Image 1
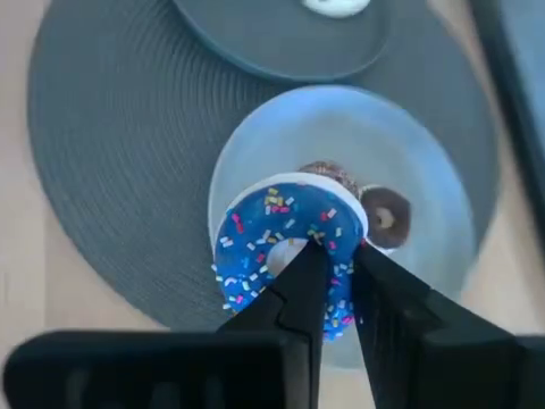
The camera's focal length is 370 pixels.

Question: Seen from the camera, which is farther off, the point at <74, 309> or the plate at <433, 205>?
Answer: plate at <433, 205>

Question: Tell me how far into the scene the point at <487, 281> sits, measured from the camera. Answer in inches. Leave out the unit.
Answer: 11.5

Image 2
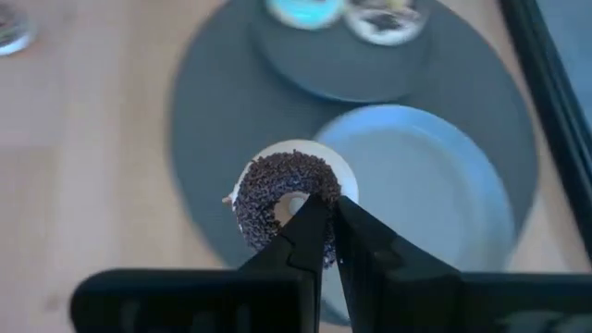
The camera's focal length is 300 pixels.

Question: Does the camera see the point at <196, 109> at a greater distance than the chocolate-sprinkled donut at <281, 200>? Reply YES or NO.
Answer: YES

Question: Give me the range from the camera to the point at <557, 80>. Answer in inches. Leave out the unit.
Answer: 12.7

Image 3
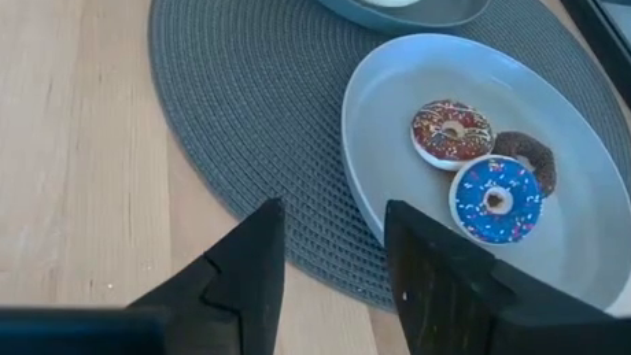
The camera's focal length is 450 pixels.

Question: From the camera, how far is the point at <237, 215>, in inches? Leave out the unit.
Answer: 8.8

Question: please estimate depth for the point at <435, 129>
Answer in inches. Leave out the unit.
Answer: 10.5

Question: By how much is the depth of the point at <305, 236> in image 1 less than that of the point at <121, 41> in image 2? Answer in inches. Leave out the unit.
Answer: 7.0

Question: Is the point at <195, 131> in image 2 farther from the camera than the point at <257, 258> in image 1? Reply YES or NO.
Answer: YES

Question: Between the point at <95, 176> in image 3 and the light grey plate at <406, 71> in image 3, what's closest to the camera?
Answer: point at <95, 176> in image 3

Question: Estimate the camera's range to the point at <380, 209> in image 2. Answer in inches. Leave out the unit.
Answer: 10.6

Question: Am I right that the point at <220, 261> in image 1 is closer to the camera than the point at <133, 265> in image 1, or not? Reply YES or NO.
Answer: YES

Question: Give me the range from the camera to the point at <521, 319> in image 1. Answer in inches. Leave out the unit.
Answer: 11.5

